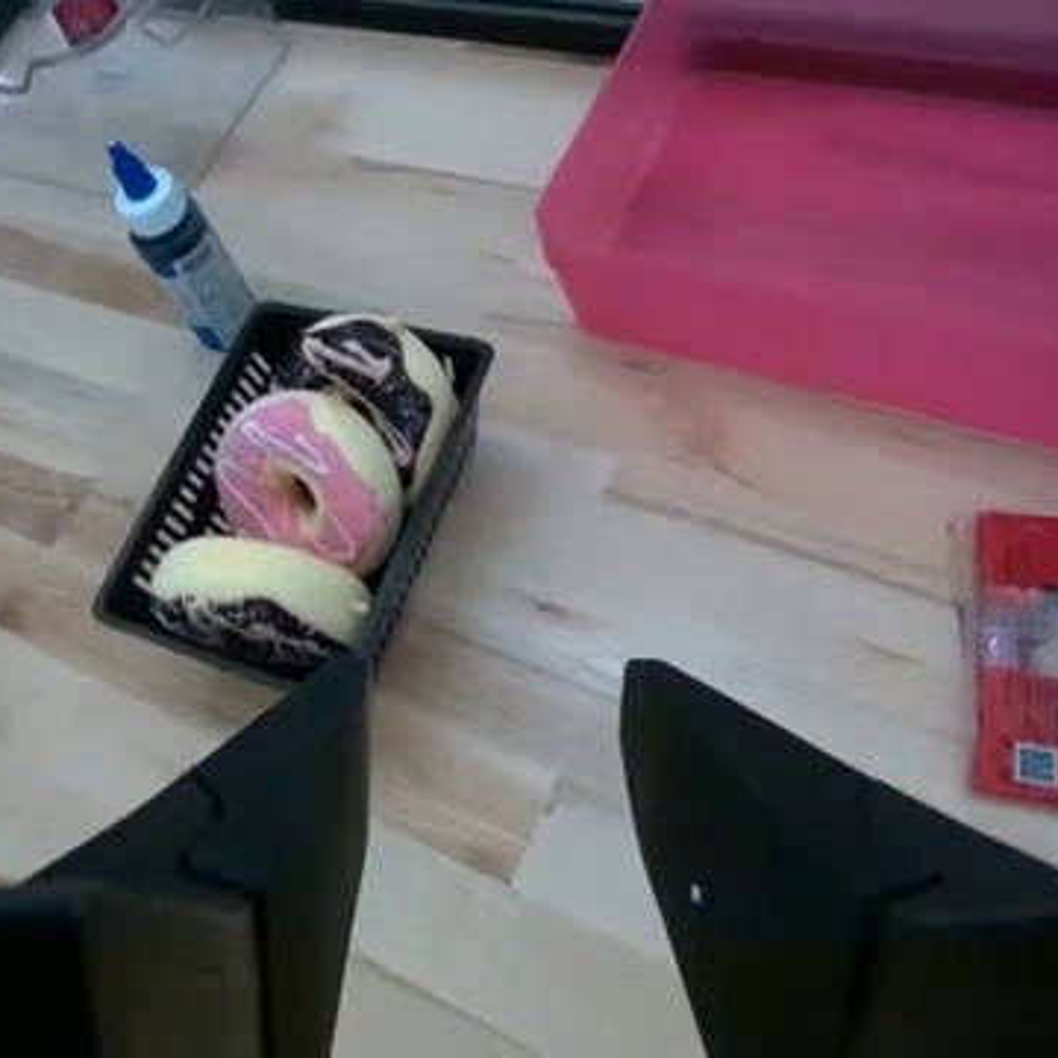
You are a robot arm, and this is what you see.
As a diptych made by cutting this image in two, which panel shows the chocolate-iced donut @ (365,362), right or left?
(A) left
(B) right
(A)

Which side of the chocolate doughnut @ (268,603) would you tap to send it away from the middle of the picture, right or left?
(A) right
(B) left
(A)

A lid slides in horizontally and hides the pink-iced doughnut @ (307,474) only after hiding the blue cap @ (136,180). From which side of the image does it enter: left or right?
(A) right
(B) left
(B)

If the image were rotated 180 degrees, which side of the chocolate-iced donut would the blue cap @ (136,180) be on, left or right?
(A) left
(B) right
(B)

